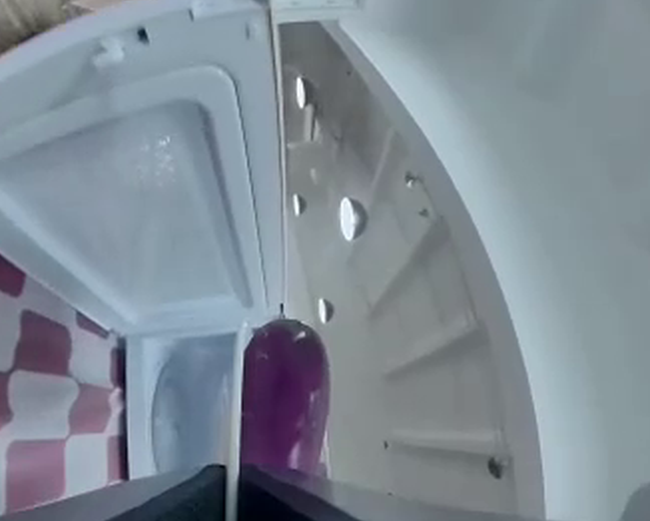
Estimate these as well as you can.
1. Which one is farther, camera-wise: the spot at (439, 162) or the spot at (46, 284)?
the spot at (439, 162)
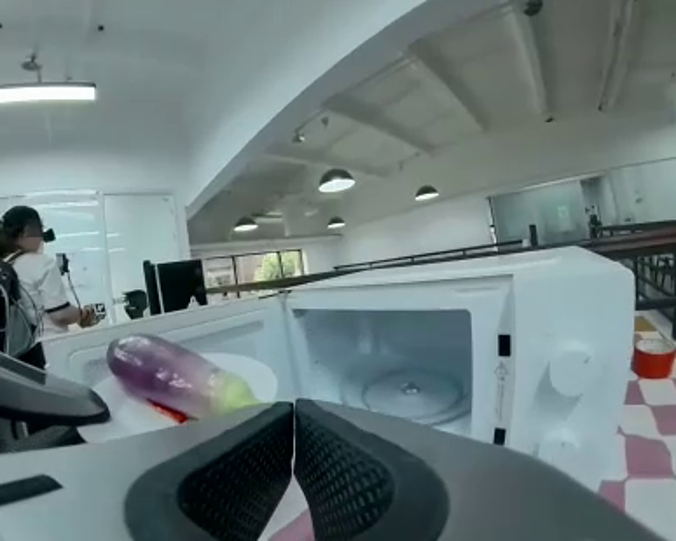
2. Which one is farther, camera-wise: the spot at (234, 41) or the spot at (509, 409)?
the spot at (234, 41)
